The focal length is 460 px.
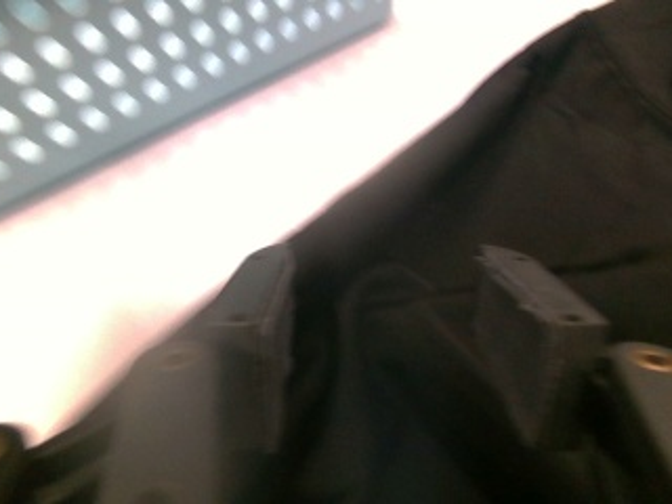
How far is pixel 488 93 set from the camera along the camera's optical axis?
20.7 centimetres

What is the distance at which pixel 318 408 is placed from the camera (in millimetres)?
117

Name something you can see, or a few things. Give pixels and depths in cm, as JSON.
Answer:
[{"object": "basket", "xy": [110, 95], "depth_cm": 19.8}]

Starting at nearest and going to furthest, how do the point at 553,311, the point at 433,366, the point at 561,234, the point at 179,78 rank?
the point at 553,311 → the point at 433,366 → the point at 561,234 → the point at 179,78

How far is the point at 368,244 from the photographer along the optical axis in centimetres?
16.1

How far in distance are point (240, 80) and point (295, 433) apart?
0.184 metres

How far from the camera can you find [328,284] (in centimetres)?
15.4

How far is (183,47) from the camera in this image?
0.671 feet

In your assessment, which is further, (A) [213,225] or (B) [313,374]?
(A) [213,225]

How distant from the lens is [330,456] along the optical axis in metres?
0.104

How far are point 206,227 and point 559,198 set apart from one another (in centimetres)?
14.2

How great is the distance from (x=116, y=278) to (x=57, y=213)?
5.4 centimetres

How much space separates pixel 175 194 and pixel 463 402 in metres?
0.153

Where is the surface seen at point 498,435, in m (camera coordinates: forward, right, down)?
(0.100, 0.036, 0.040)

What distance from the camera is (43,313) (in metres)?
0.172

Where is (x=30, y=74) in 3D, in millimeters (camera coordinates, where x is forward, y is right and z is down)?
(175, -116, -68)

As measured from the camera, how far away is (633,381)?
0.061m

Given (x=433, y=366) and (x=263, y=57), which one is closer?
(x=433, y=366)
